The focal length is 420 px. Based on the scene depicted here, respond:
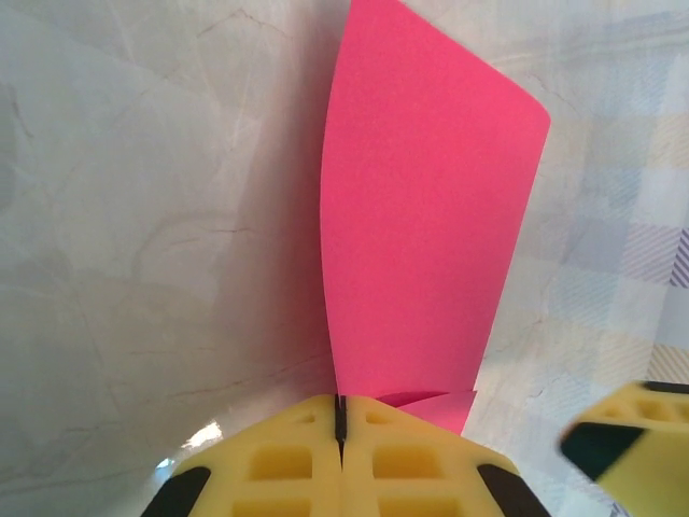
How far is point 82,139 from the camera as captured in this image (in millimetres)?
66

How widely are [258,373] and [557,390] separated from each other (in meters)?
0.25

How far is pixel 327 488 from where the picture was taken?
0.188 feet

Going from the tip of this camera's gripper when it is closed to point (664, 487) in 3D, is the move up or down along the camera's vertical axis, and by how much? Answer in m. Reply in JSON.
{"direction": "down", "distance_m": 0.041}

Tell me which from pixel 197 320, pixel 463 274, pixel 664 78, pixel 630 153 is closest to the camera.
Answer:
pixel 197 320

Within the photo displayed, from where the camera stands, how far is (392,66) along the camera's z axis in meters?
0.11

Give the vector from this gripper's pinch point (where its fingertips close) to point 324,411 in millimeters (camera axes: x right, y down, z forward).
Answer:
(-3, -6, -12)

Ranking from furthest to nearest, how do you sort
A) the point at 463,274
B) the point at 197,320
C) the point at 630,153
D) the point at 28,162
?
the point at 630,153
the point at 463,274
the point at 197,320
the point at 28,162

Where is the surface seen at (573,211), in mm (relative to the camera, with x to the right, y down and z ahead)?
(132, -27, 237)

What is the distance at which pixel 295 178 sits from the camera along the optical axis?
0.10 meters

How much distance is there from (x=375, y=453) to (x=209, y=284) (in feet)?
0.15

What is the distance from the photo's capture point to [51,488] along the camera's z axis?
72 mm

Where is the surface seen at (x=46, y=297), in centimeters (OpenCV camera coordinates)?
(-4.6, 0.6, 6.6)

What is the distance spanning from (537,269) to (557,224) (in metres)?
0.03

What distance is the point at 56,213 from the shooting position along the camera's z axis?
0.07m

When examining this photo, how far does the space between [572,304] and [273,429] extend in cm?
25.2

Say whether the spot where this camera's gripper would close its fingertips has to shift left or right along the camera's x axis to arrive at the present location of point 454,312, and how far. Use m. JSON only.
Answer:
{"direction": "right", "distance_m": 0.040}

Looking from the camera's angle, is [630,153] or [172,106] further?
[630,153]

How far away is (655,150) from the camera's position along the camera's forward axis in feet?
1.18

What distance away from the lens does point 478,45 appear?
0.14m

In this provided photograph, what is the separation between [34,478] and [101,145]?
0.184 feet

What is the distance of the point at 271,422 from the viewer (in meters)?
0.08

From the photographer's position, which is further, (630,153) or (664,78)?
(664,78)

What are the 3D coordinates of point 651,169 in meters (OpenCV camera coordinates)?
(0.272, -0.078, 0.363)

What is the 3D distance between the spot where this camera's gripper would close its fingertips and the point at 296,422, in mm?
19

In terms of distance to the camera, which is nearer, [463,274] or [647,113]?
[463,274]
